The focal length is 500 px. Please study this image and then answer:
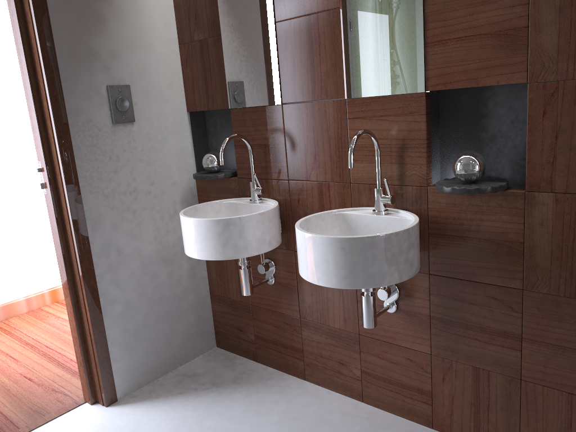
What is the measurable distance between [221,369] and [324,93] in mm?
1457

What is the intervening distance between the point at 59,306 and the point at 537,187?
3.22 meters

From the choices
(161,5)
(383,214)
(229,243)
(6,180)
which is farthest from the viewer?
(6,180)

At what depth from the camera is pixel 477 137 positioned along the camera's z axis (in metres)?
1.68

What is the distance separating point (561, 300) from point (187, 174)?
1724 millimetres

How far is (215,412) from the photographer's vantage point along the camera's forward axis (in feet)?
7.09

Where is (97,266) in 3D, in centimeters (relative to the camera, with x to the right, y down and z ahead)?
(-83, 22, 217)

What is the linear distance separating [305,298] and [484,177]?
3.08 ft

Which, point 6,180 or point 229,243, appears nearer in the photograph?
point 229,243

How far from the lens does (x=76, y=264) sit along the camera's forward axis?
83.8 inches

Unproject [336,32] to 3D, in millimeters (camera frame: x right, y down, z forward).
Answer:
(175, -669, 1818)

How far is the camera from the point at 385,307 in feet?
6.19

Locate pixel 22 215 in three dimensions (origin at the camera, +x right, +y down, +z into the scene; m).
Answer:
(-1.83, 0.00, 3.43)

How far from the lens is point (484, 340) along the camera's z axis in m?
1.71

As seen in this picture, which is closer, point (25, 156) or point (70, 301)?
point (70, 301)

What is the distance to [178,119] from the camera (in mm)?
2433

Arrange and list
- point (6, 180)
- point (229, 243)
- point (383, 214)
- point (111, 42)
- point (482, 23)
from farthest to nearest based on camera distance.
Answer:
point (6, 180) > point (111, 42) > point (229, 243) > point (383, 214) > point (482, 23)

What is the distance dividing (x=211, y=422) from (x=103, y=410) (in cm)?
53

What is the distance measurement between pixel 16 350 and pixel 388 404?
217 cm

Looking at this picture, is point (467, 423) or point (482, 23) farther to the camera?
point (467, 423)

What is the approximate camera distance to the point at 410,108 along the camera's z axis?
66.7 inches

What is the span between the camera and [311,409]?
6.94 ft

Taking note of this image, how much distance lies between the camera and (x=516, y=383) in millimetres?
1665
